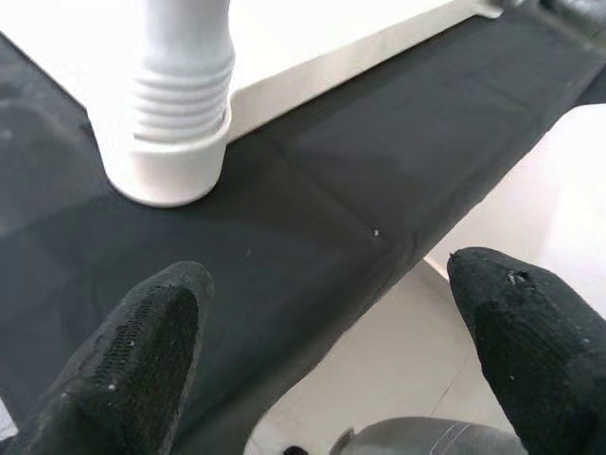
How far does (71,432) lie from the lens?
0.054m

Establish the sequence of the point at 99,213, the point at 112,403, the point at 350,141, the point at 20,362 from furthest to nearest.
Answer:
the point at 350,141 → the point at 99,213 → the point at 20,362 → the point at 112,403

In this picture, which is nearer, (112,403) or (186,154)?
(112,403)

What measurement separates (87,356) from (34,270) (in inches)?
4.62

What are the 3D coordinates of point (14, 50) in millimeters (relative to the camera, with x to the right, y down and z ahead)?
(-165, -102, 217)

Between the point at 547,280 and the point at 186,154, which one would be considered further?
the point at 186,154

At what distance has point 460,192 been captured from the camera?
0.274 m

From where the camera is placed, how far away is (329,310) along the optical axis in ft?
0.638

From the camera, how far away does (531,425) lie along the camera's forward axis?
0.069 metres

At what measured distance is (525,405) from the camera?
70 mm

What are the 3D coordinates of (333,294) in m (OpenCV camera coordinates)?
(0.013, 0.032, 0.196)

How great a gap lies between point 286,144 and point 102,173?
4.19 inches

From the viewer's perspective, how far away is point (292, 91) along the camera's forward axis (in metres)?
0.244

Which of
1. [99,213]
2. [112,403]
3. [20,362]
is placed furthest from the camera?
[99,213]

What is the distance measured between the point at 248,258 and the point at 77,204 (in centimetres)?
8.2

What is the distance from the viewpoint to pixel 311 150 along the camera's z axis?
24.8 centimetres

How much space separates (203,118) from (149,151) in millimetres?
26

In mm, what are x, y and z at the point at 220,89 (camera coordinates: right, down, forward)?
(-34, -55, 151)

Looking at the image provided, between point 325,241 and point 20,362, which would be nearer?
point 20,362

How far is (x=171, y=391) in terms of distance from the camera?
0.073m

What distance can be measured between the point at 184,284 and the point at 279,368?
10.5 cm

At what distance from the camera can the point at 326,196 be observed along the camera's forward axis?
0.229m
